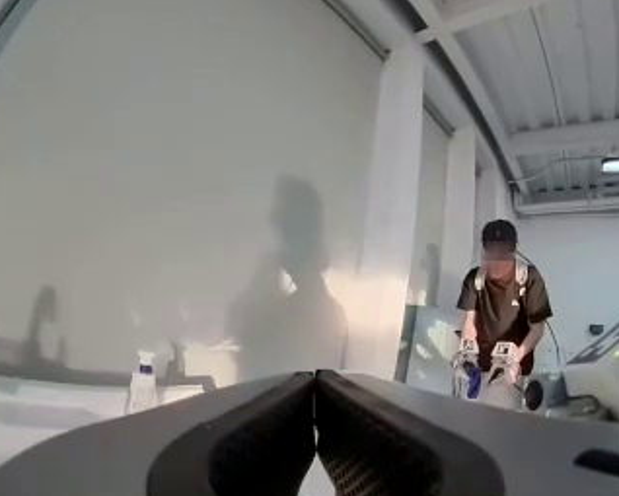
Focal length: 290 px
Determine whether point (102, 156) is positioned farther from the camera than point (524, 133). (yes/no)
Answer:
No
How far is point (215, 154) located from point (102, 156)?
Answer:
Estimated: 0.3 m.
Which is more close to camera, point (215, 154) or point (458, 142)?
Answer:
The closer one is point (215, 154).
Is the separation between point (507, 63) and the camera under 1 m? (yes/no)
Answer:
No
